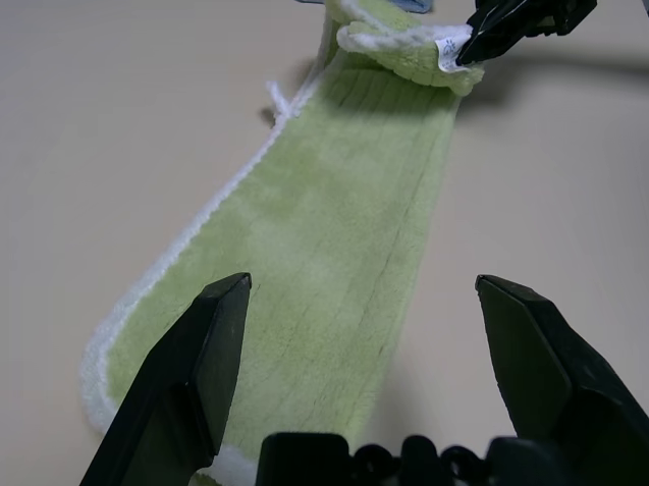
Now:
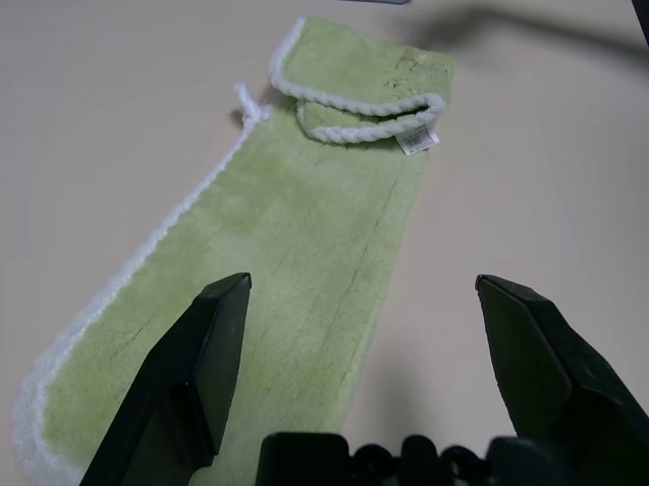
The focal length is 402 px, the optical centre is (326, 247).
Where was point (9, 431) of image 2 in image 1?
[75, 390]
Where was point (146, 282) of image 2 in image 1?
[193, 262]
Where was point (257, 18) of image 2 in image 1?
[283, 23]
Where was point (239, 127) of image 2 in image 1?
[271, 125]
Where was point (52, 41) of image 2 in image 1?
[90, 40]
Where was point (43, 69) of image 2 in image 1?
[83, 67]
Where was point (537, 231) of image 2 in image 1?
[556, 224]
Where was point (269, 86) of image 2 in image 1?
[299, 84]
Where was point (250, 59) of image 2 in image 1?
[278, 61]
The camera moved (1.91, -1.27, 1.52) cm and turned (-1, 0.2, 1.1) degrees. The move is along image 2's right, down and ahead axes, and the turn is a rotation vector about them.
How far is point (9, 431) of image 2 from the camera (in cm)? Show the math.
Same point in image 1: (75, 390)
Lens distortion: small
Corrected for the turn = (75, 390) rotated by (1, -0.2, -1.1) degrees = (77, 387)
Shift in x = 77 - 9 = 68 px
Pixels from centre = 77 - 326 = -249 px
Depth = (focal length * move right - pixels from centre * move ahead) / shift = (402 * 1.91 - (-249) * 1.52) / 68 = (767.82 - (-378.48)) / 68 = 1146.3 / 68 = 16.9 cm
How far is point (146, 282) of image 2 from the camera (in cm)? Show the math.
Same point in image 1: (193, 262)
Lens distortion: small
Corrected for the turn = (193, 262) rotated by (1, -0.2, -1.1) degrees = (192, 258)
Shift in x = 192 - 146 = 46 px
Pixels from centre = 192 - 326 = -134 px
Depth = (focal length * move right - pixels from centre * move ahead) / shift = (402 * 1.91 - (-134) * 1.52) / 46 = (767.82 - (-203.68)) / 46 = 971.5 / 46 = 21.1 cm
